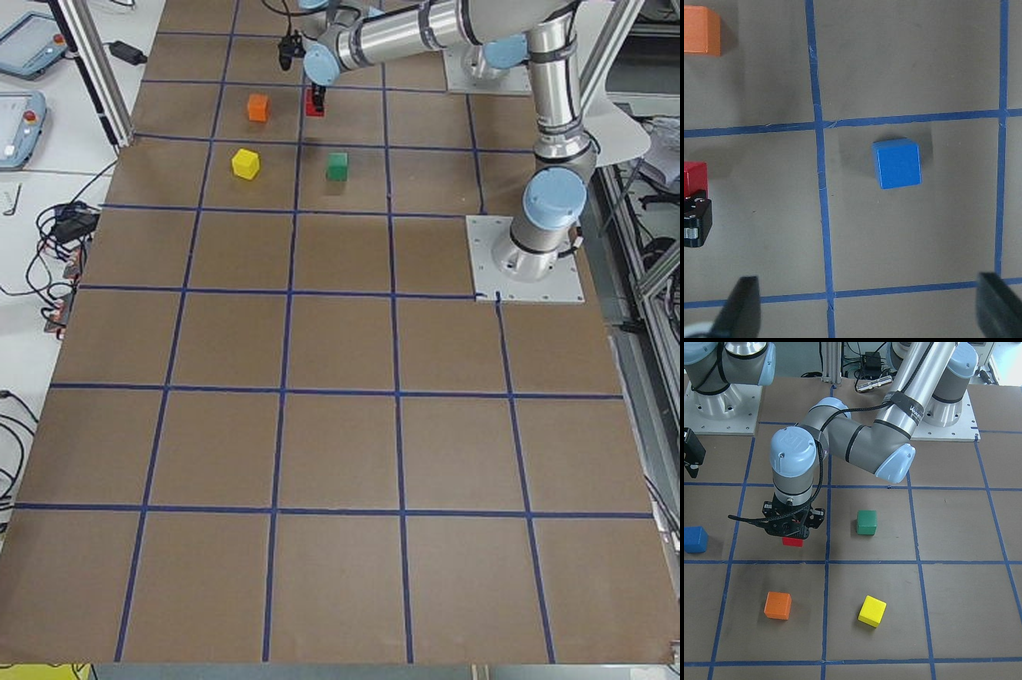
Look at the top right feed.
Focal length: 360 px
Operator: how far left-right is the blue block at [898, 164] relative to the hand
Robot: Probably 5.5 cm right.
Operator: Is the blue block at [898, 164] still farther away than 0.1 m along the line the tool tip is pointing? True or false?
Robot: true
